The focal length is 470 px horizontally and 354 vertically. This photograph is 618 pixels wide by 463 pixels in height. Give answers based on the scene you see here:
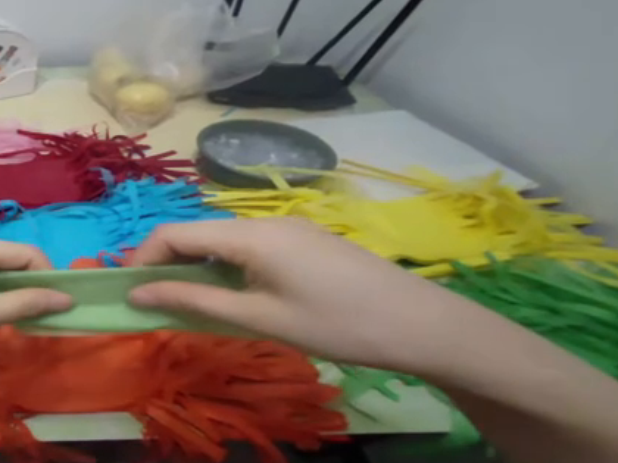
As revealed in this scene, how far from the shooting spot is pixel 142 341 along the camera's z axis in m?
0.483

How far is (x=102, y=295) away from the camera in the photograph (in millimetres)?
244

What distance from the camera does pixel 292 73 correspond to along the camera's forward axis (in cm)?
96.2

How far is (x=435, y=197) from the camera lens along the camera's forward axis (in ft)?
2.674

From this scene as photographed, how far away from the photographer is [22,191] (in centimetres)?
55.4

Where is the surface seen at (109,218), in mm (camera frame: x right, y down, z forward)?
(-187, -13, 568)

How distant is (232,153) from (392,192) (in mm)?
188

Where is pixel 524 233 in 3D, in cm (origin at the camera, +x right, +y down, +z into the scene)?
(20.9, -0.3, 82.6)

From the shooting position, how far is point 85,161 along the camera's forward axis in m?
0.626

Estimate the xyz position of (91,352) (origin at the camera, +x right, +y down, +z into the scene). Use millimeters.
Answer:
(-165, 159, 449)

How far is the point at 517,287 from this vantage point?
753mm

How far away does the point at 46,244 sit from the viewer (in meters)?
0.519

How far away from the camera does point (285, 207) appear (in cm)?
67.0
